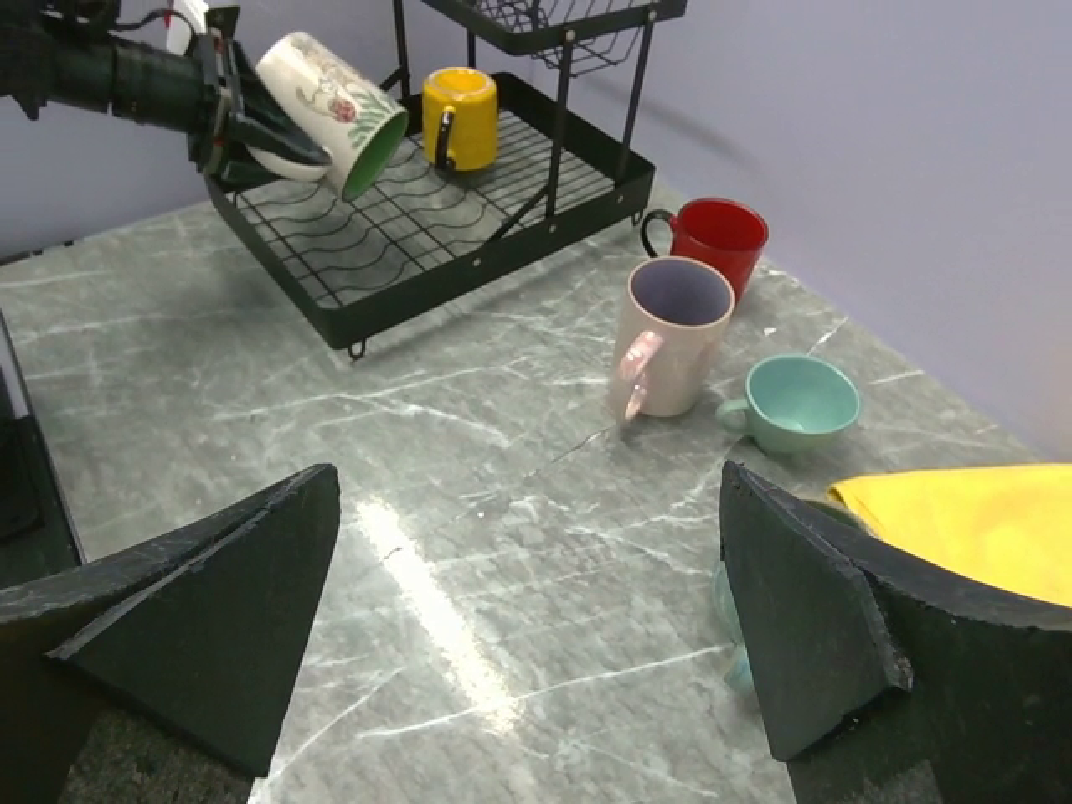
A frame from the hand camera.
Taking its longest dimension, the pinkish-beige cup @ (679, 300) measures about 13.8 centimeters.
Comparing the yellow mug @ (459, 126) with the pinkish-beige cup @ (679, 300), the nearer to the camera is the pinkish-beige cup.
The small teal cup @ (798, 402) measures 8.3 centimeters across.
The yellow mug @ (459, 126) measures 8.4 centimeters across.
